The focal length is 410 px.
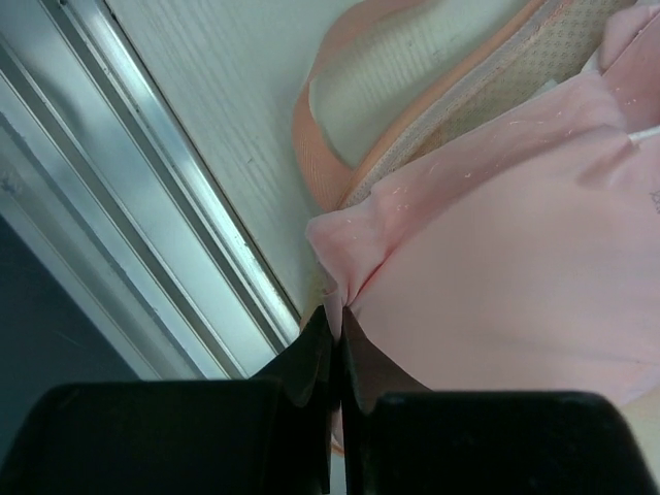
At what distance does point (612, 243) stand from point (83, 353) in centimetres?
25.9

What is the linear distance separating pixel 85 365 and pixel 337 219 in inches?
6.10

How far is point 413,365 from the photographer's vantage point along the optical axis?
19.9 cm

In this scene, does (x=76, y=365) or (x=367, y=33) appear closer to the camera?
(x=367, y=33)

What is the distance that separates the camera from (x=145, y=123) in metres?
0.168

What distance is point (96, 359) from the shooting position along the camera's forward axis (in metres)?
0.207

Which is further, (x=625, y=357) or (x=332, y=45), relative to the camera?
(x=625, y=357)

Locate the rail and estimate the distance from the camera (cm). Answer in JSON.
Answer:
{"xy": [155, 207], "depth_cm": 18.0}

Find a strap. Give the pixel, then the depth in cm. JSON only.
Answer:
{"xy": [303, 124], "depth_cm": 16.9}

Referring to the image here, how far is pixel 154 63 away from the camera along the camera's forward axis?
0.161 meters

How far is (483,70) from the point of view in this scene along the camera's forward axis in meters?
0.161

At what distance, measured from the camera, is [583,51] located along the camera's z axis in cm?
16.0

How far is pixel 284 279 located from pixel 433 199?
3.15 inches

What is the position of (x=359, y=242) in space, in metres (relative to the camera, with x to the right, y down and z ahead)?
(0.009, -0.005, 0.171)

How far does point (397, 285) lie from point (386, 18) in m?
0.110

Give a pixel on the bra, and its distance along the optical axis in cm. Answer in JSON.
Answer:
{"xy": [495, 259], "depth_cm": 18.0}

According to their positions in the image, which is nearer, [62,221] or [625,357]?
[62,221]

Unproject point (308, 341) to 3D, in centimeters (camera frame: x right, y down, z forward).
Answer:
(-0.8, 2.3, 10.6)

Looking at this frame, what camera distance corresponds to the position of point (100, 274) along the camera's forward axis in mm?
190

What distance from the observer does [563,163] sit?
0.165 m
